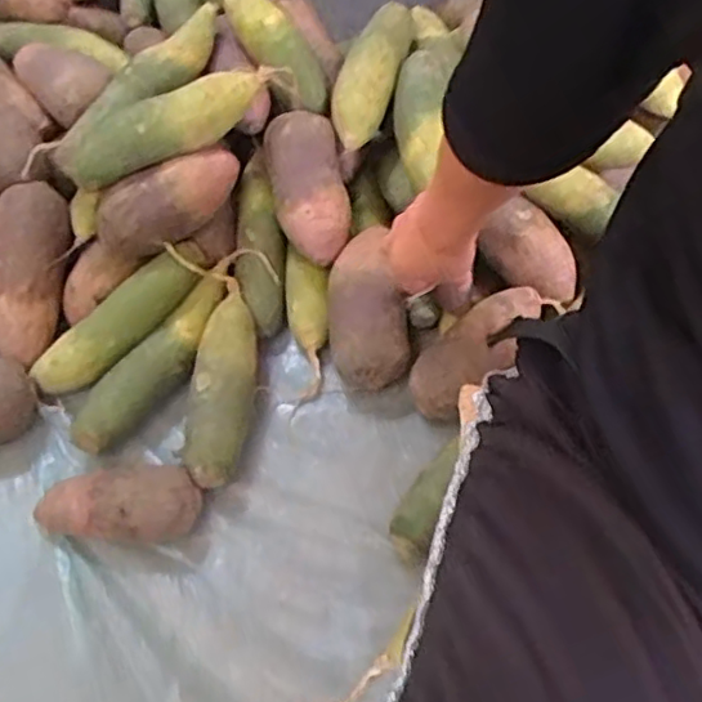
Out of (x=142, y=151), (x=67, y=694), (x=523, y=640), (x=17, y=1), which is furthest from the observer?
(x=17, y=1)

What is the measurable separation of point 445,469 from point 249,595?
0.198 meters

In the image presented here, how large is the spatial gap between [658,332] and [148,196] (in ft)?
1.685

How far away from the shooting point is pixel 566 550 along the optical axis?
11.53 inches

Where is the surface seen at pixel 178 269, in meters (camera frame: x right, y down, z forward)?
(-0.168, -0.079, 0.717)

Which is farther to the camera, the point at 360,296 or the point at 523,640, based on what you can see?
the point at 360,296

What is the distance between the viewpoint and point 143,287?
707 millimetres

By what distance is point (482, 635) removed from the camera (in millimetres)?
279

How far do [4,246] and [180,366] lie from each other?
8.06 inches

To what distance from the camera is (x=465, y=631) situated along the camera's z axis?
28.1 cm

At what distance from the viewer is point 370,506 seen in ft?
2.232

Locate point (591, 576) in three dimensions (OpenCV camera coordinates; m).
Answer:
(0.089, 0.084, 0.282)

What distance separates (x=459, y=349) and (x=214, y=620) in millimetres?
314

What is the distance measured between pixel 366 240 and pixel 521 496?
1.415 feet

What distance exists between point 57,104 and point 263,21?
9.25 inches

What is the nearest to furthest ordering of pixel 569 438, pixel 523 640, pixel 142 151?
1. pixel 523 640
2. pixel 569 438
3. pixel 142 151

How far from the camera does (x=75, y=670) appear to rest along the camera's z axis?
0.607 m

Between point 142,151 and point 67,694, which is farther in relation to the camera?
point 142,151

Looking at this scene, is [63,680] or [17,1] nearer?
[63,680]

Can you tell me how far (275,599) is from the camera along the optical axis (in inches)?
25.04

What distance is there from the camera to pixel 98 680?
60.2 centimetres

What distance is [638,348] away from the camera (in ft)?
1.009

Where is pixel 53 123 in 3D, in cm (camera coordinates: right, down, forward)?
(-32.8, -25.1, 80.6)
